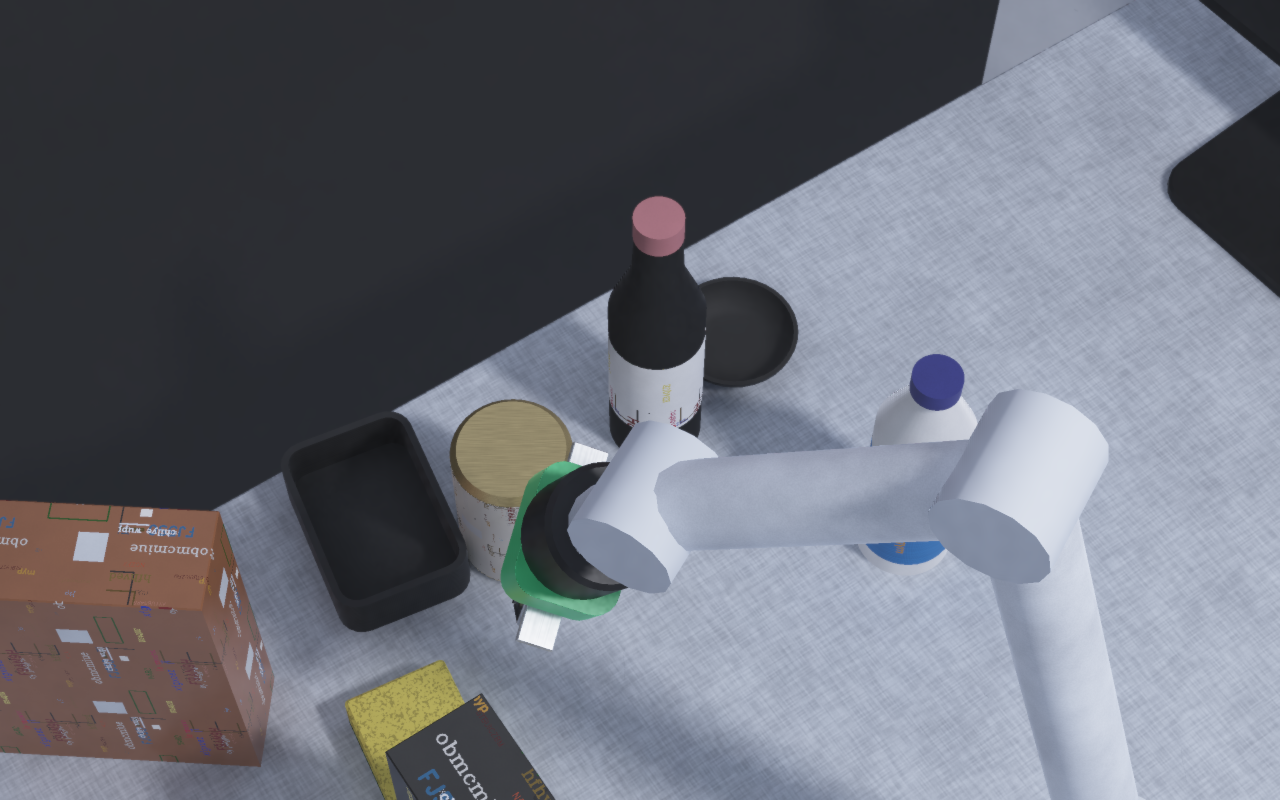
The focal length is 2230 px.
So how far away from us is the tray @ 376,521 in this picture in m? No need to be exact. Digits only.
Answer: 1.4
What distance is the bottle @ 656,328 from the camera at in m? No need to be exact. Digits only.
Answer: 1.3
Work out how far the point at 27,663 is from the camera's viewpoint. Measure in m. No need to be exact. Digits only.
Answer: 1.2
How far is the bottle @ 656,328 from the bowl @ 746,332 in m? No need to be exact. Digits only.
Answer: 0.2
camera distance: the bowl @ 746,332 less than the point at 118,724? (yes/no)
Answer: No.
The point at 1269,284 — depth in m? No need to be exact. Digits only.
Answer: 1.5
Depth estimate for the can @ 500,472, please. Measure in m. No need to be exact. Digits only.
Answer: 1.3
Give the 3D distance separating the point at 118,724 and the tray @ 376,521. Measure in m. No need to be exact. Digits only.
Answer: 0.2
